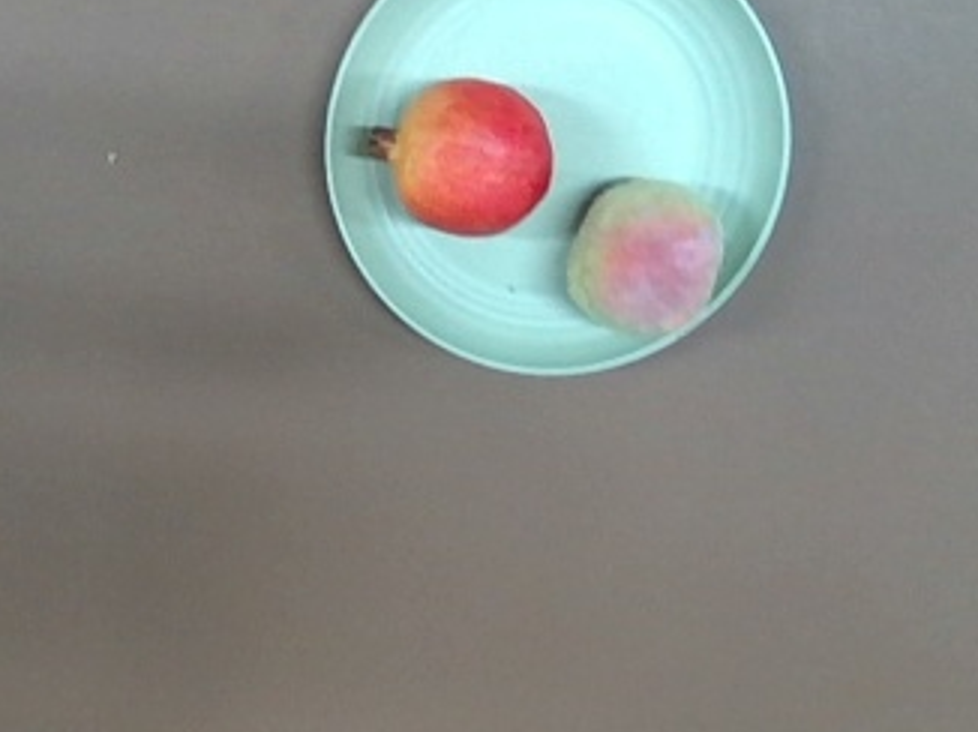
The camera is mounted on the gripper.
[request] Could you tell me whether the fruit near (472, 154) would fit into a gap 12 centimetres wide? (yes/no)
[reply] yes
[request] Estimate the true distance between the plate near (586, 10) and the fruit near (472, 154). Reply in plain English.
[reply] The actual distance between the plate near (586, 10) and the fruit near (472, 154) is close to 11 centimetres.
[request] the depth at the plate near (586, 10)? Reply in plain English.
[reply] In this image, the depth of the plate near (586, 10) is roughly 57 centimetres.
